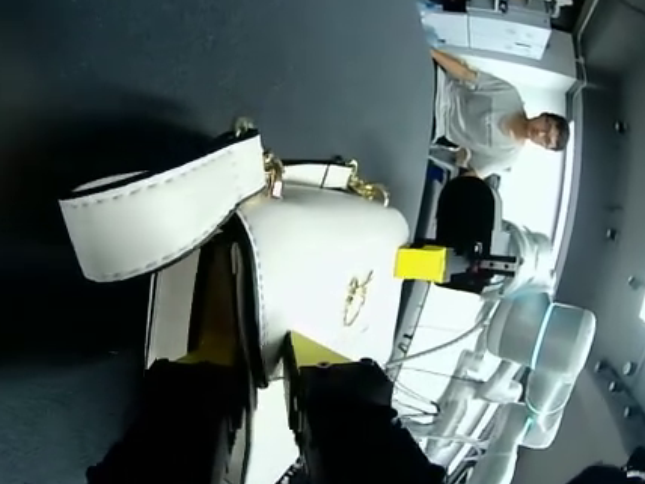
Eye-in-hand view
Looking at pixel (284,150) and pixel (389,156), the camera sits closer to pixel (284,150).
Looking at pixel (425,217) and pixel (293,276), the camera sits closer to pixel (293,276).
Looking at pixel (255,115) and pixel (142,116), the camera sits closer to pixel (142,116).
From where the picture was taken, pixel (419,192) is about 662 millimeters away.
